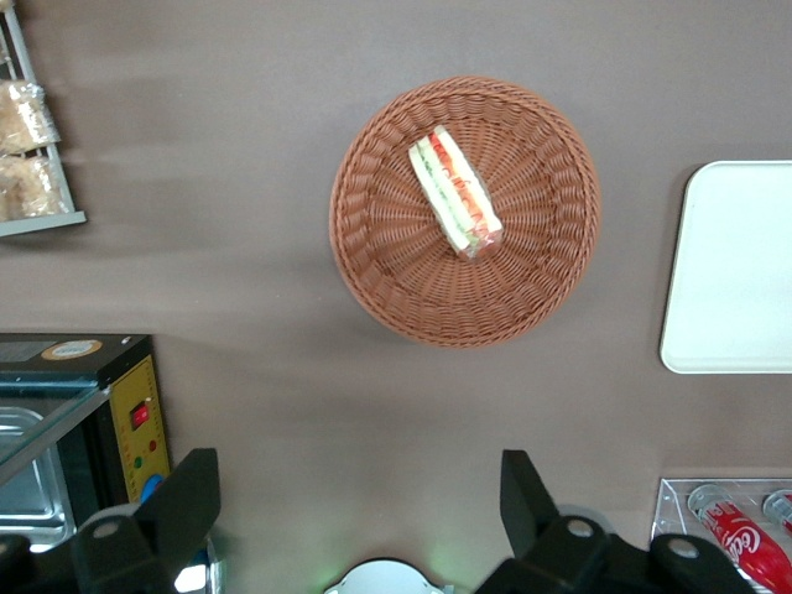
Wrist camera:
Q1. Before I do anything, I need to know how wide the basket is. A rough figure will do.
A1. 292mm

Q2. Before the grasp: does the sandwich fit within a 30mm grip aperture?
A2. no

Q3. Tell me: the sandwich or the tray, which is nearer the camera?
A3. the sandwich

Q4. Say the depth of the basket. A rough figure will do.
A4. 576mm

